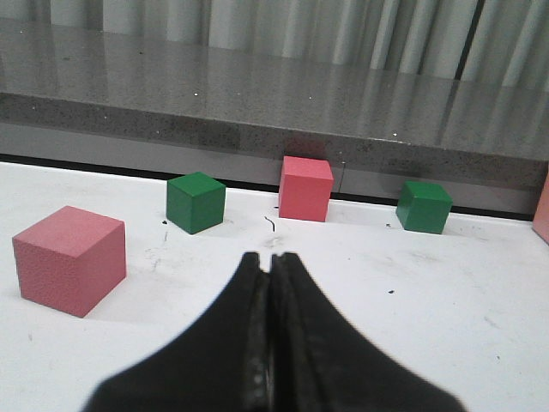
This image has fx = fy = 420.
depth of the green cube at [196, 202]
No need to be exact. Say it as you would aloud.

forty-five centimetres

depth of the pink cube at [69, 258]
No need to be exact. Say it as you would aloud.

thirty-two centimetres

Can the hand, opened 4 centimetres, get around the green cube at [196, 202]?

no

How broad is the pink cube at [69, 258]? No need to be exact. Say it as you would aloud.

nine centimetres

distance from the green cube at [196, 202] to the pink cube at [69, 258]? No need to be exact. Say it as you would aloud.

sixteen centimetres

